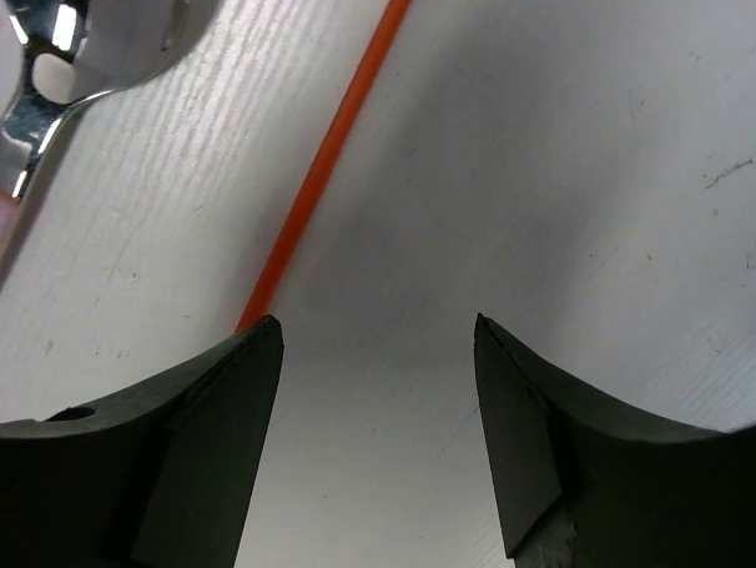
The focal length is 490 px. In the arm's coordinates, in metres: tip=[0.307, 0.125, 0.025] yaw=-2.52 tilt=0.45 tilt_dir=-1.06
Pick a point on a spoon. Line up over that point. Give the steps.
Spoon: pixel (97, 30)
Spot straight below the gripper: (378, 309)
Offset right in the image: about -0.060 m
Offset up in the image: about 0.081 m
Image right, in the arm's axes = (cos(yaw), sin(yaw)) = (cos(-2.52), sin(-2.52)) = (-0.813, -0.582)
Image up, in the arm's axes = (-sin(yaw), cos(yaw)) = (0.582, -0.813)
Move = offset right * image right + offset up * image up = -0.060 * (-0.813, -0.582) + 0.081 * (0.582, -0.813) = (0.096, -0.031) m
Goal = tip + move = (0.307, 0.125) + (0.096, -0.031) = (0.403, 0.094) m
Distance to move = sqrt(0.096^2 + (-0.031)^2) = 0.101 m
Lined up before the move (within 0.02 m)? 0.101 >= 0.02, so no
